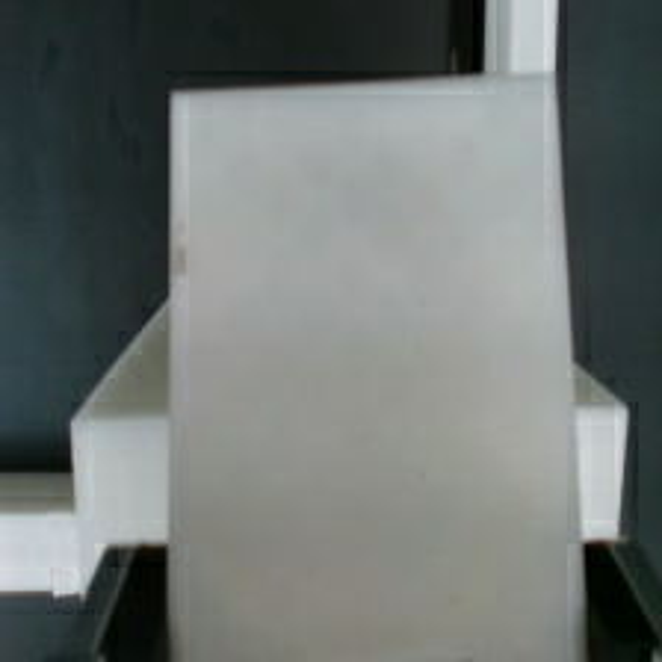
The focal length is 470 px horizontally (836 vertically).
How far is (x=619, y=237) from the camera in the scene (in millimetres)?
243

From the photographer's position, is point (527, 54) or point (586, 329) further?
point (586, 329)

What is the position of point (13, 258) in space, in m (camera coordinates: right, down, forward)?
(-0.152, -0.018, 0.220)

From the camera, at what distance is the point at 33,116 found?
21.5 cm

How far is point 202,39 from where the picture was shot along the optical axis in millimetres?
218

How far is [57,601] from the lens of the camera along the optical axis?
23.5cm

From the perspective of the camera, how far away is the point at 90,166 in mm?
219

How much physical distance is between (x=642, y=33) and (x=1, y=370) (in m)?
0.329

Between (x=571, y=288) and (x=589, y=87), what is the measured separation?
0.187 feet

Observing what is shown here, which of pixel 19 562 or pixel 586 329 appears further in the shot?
pixel 586 329

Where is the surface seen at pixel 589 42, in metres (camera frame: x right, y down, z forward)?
(0.126, -0.079, 0.232)

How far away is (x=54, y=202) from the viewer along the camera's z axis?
0.720 ft

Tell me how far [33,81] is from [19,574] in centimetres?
12.6

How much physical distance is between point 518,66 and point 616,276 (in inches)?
3.67

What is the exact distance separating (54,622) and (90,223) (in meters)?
0.116

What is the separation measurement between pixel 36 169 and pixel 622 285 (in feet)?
0.957

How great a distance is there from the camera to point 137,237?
224mm

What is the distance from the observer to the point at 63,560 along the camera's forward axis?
0.690ft

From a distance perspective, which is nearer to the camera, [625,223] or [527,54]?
[527,54]

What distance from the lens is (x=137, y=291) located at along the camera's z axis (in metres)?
0.226

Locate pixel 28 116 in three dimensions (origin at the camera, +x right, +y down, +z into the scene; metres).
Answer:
(-0.141, -0.054, 0.215)
